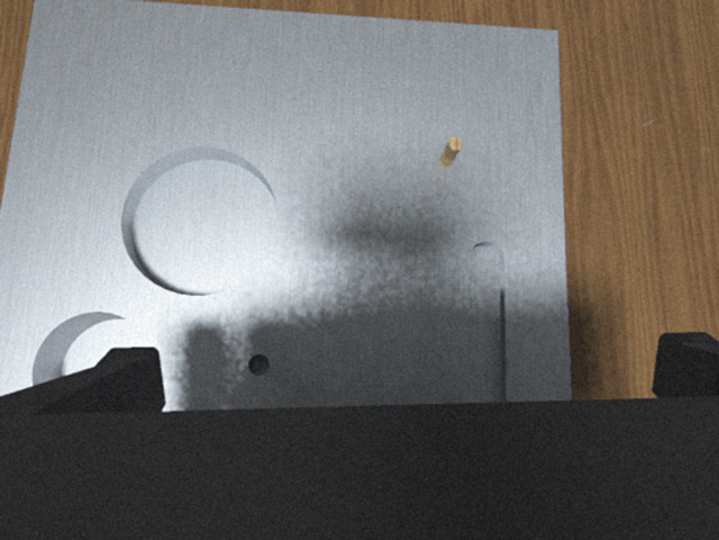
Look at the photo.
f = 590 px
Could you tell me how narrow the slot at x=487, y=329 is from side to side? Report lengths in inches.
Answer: 0.4
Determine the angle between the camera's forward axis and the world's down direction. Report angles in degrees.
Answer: 12
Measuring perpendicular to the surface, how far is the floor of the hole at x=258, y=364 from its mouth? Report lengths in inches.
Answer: 0.5
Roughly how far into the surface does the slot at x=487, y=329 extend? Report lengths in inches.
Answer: 0.2
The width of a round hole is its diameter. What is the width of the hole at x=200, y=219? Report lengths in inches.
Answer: 1.8
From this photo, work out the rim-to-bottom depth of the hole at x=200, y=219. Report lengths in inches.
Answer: 0.4
